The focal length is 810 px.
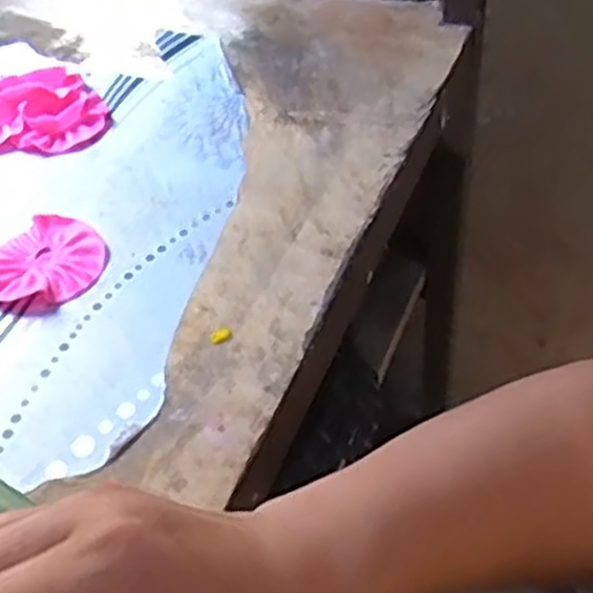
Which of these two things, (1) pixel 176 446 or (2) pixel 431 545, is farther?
(1) pixel 176 446

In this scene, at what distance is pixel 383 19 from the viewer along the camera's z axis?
0.684m

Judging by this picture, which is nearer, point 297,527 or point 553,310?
point 297,527

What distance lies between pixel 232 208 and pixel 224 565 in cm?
30.9

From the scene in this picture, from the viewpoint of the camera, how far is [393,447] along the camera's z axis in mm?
328

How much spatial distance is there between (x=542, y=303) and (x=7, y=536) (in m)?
0.803

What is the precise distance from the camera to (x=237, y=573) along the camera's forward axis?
235 mm

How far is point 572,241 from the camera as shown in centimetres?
87.5

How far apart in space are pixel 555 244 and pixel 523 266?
1.82 inches

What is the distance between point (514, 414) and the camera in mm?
344

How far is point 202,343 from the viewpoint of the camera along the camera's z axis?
17.08 inches

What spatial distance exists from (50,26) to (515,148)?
473 millimetres

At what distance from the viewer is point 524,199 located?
850mm

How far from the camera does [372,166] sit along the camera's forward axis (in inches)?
20.89

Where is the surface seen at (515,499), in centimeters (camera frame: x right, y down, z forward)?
(8.2, 7.5, 32.0)

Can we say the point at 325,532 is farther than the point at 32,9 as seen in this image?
No

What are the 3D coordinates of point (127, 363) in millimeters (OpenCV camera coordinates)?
(-89, 35, 428)

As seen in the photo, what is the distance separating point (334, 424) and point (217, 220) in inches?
10.55

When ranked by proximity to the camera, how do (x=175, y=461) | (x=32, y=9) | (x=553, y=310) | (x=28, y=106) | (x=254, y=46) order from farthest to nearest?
(x=553, y=310)
(x=32, y=9)
(x=254, y=46)
(x=28, y=106)
(x=175, y=461)

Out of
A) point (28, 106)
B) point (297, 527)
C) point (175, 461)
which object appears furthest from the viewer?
point (28, 106)

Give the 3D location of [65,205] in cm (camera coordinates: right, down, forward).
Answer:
(-15.3, -6.0, 52.8)

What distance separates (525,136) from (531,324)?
0.248 meters

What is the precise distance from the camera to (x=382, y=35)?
26.24 inches
